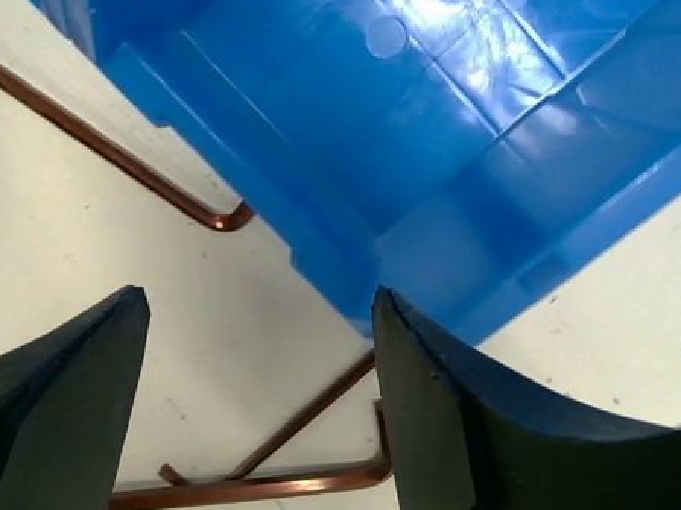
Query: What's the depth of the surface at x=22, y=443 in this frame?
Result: 7.7 cm.
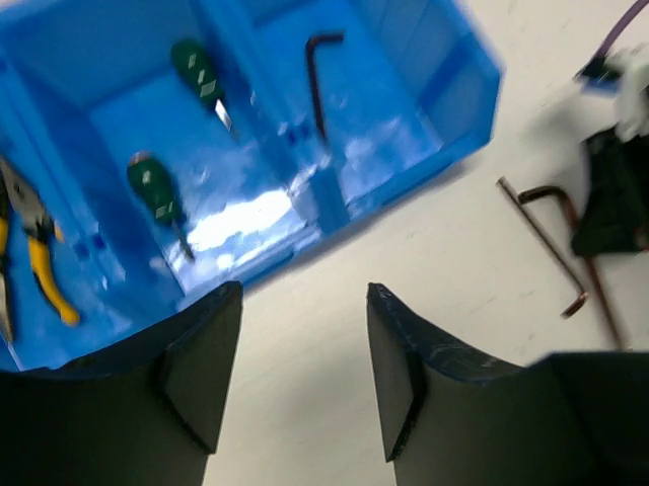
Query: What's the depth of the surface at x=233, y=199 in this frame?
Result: 36.7 cm.
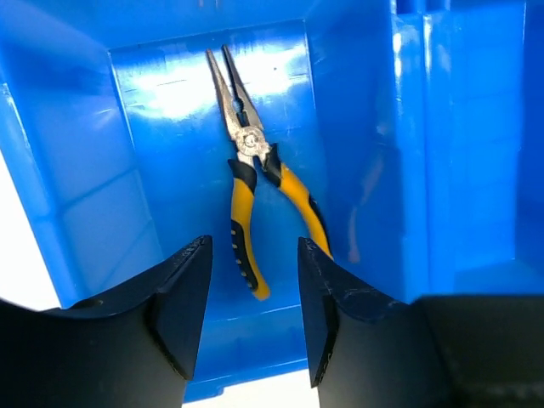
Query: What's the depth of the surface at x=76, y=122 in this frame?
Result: 15.4 cm.
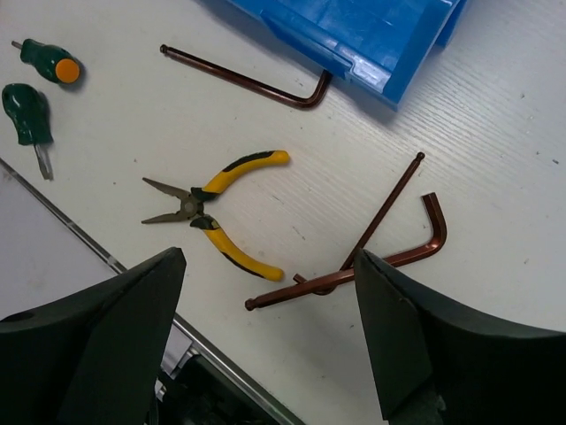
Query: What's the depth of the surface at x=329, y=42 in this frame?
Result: 22.6 cm.
